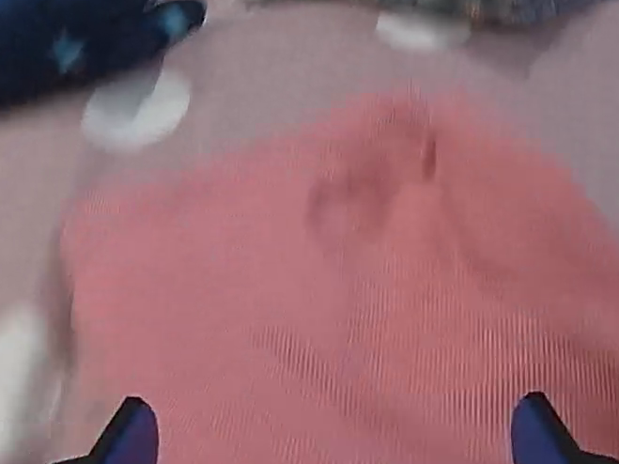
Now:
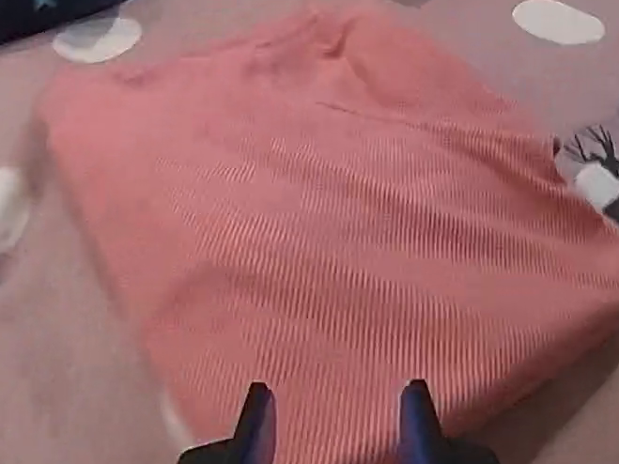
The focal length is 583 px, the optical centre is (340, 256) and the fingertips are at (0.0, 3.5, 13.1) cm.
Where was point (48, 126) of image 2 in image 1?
[73, 270]
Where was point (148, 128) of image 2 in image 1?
[198, 279]
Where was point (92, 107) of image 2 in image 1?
[127, 239]
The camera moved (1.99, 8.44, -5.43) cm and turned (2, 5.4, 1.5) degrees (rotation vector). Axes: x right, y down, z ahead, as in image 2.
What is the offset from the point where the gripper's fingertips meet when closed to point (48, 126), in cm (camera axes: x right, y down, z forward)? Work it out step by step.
Same point in image 1: (73, 270)
Lens distortion: too large to triangulate
Depth by eye ≈ 28.5 cm
Right of the camera ≈ -16.0 cm
Down from the camera ≈ -7.1 cm
Offset = (right, down, depth) − fingertips = (-16.0, -7.1, 28.5) − (0.0, 3.5, 13.1) = (-16.0, -10.6, 15.4) cm
Would closing now pinch that exact spot? no
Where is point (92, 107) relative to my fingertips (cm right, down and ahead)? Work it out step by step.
Same point in image 1: (127, 239)
Lens distortion: too large to triangulate
Depth by eye ≈ 27.8 cm
Right of the camera ≈ -12.9 cm
Down from the camera ≈ -7.8 cm
Offset = (right, down, depth) − fingertips = (-12.9, -7.8, 27.8) − (0.0, 3.5, 13.1) = (-12.9, -11.3, 14.7) cm
Would closing now pinch that exact spot? no
